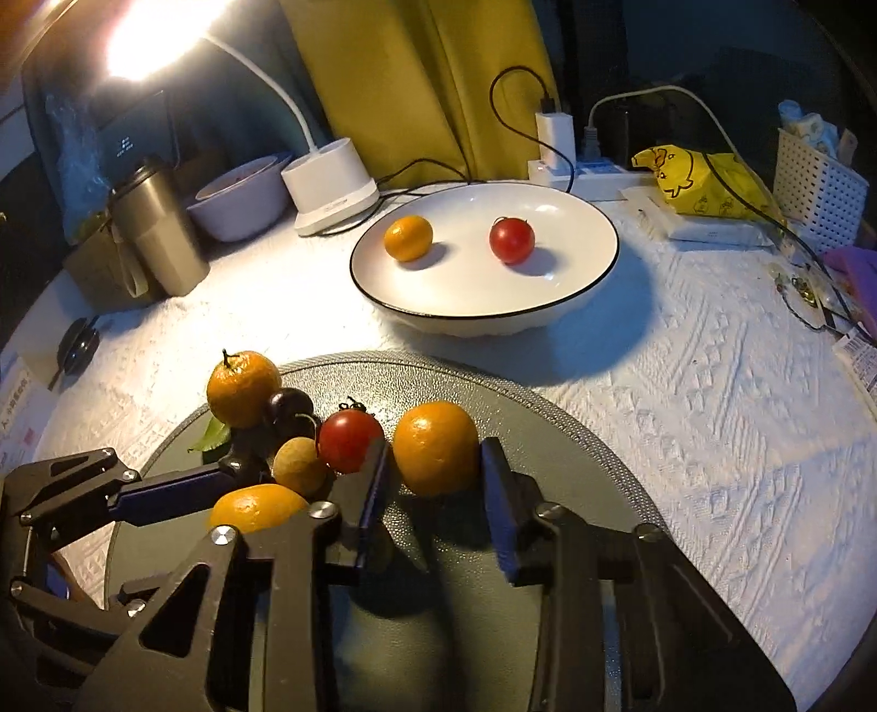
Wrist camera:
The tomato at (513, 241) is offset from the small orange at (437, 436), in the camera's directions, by 48 millimeters right, 99 millimeters up and 88 millimeters forward.
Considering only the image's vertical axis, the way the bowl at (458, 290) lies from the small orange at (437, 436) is up.
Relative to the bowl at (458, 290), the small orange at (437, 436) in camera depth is closer.
